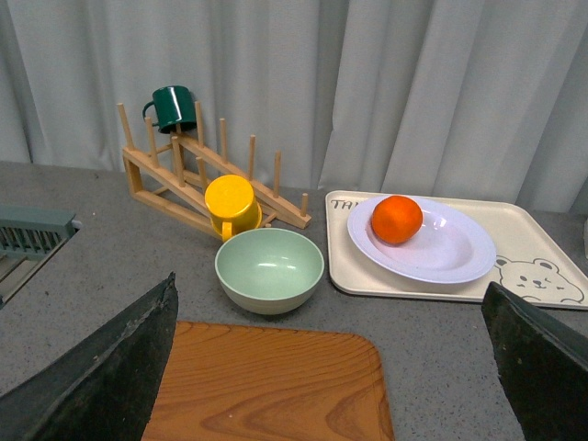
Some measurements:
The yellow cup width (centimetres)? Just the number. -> 6.5
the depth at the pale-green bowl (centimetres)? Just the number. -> 52.1
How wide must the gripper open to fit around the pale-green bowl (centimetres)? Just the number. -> 13.4
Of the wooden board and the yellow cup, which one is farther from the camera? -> yellow cup
